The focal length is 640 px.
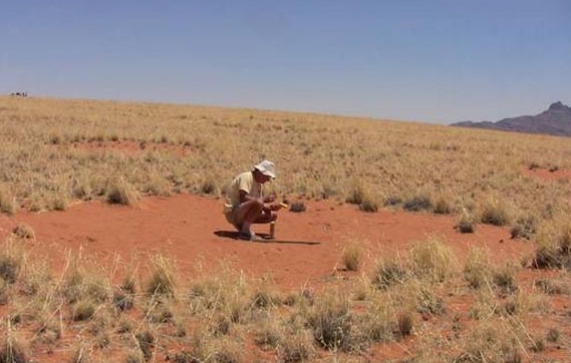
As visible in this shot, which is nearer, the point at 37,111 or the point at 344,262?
the point at 344,262

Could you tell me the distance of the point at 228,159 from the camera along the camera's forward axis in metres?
18.4

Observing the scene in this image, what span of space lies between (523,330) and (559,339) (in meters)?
0.36

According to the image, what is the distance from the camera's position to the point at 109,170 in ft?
47.8

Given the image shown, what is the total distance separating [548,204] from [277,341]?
34.9 feet

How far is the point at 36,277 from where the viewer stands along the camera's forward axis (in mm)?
6159

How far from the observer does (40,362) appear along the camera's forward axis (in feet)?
15.5

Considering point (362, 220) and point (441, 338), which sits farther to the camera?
point (362, 220)

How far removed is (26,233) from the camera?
823 cm

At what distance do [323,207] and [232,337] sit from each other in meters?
7.99

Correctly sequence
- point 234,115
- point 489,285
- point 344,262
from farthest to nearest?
point 234,115 → point 344,262 → point 489,285

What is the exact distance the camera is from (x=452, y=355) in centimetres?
491

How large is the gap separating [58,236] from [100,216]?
1.81 meters

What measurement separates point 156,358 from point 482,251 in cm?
446

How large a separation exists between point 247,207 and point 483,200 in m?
5.94

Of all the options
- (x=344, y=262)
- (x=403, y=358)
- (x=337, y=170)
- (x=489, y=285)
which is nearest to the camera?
(x=403, y=358)

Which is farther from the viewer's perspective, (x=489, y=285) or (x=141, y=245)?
(x=141, y=245)

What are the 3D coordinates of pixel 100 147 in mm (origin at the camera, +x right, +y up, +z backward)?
(-5710, 1059, -19664)

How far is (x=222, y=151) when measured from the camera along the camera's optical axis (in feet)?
66.0

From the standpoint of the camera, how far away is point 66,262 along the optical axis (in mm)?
7026

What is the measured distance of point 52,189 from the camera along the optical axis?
1162 centimetres

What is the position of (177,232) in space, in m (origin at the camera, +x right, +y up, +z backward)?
(-1.64, -0.78, -9.75)

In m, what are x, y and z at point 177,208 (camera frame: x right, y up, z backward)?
(-2.01, -0.51, -11.97)
